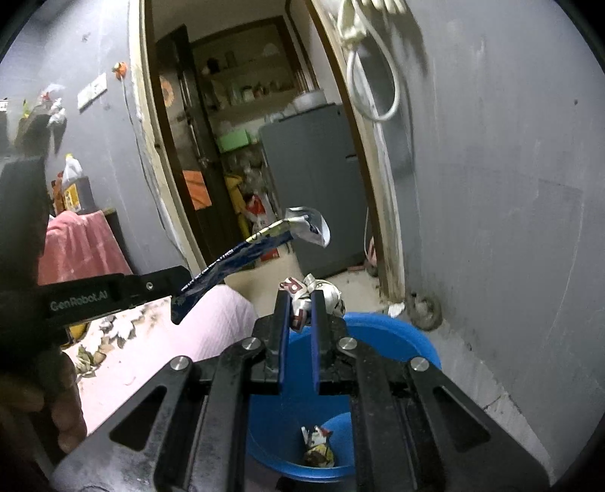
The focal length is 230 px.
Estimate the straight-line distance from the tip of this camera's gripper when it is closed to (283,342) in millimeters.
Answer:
46

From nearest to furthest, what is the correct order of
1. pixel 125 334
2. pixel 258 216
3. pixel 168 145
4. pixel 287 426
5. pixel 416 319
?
pixel 125 334
pixel 287 426
pixel 168 145
pixel 416 319
pixel 258 216

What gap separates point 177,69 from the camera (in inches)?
45.71

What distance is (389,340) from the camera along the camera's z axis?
30.4cm

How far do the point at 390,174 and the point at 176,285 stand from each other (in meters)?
0.736

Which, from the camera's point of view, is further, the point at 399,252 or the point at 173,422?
the point at 399,252

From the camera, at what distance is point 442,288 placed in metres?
0.710

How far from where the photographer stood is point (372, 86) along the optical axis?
60.5 centimetres

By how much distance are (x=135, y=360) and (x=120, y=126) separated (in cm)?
78.3

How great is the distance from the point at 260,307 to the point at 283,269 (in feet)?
1.267

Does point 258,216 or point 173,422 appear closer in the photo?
point 173,422

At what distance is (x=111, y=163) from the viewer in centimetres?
60.0

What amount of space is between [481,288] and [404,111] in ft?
1.934

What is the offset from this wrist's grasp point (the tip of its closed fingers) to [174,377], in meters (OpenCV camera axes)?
(-0.042, 0.008, -0.071)

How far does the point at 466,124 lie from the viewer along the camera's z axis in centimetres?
38.5

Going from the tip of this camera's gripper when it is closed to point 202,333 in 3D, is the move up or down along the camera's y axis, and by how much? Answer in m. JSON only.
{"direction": "down", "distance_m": 0.084}

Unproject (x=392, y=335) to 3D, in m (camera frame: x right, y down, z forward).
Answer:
(0.138, 0.139, 0.300)

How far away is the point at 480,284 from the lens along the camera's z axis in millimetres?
492

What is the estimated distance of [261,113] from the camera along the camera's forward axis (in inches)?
71.39

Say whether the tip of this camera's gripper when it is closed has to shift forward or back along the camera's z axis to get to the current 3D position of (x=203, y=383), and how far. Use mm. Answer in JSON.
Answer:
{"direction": "back", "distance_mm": 66}

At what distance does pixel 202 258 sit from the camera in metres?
0.810

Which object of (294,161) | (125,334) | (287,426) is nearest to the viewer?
(125,334)

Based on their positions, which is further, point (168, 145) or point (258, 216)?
point (258, 216)

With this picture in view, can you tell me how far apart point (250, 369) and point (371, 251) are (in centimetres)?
116.8

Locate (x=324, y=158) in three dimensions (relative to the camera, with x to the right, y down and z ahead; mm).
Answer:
(123, -386, 1047)

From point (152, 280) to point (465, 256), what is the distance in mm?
713

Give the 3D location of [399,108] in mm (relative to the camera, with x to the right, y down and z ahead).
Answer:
(335, -439, 628)
